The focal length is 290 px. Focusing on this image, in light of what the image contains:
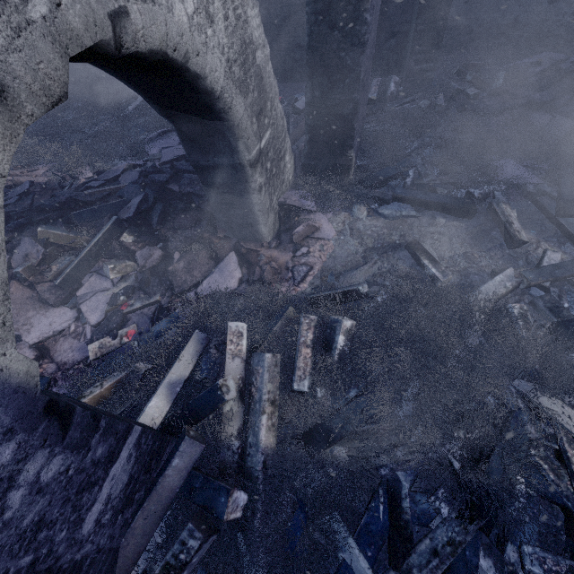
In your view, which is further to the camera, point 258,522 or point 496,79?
point 496,79

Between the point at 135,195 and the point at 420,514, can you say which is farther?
the point at 135,195

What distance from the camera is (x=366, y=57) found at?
13.4ft

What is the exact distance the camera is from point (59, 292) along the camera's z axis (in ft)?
14.2

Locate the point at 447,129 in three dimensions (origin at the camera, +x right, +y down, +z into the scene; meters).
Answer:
(3.10, -3.04, 5.55)

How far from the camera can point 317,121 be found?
4727 millimetres

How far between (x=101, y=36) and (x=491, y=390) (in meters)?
4.10

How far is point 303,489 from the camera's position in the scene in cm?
256

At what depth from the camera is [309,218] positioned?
479 cm

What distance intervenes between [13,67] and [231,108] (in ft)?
6.35

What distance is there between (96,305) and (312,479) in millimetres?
3791

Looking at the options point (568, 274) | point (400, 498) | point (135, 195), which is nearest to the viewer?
point (400, 498)

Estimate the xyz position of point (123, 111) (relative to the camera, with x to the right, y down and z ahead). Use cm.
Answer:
(-443, -475, 777)

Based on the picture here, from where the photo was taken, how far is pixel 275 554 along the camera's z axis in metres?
2.41

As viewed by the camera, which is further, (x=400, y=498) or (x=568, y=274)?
(x=568, y=274)

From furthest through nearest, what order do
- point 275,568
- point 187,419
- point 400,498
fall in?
point 187,419, point 400,498, point 275,568

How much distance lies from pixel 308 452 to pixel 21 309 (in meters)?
4.54

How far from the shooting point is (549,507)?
2.50 meters

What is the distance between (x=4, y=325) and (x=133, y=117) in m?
8.36

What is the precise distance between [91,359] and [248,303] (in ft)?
7.22

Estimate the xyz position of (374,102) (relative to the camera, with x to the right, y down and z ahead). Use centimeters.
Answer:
(200, -422, 657)

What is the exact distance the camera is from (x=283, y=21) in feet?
23.8

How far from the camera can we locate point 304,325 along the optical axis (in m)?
3.36
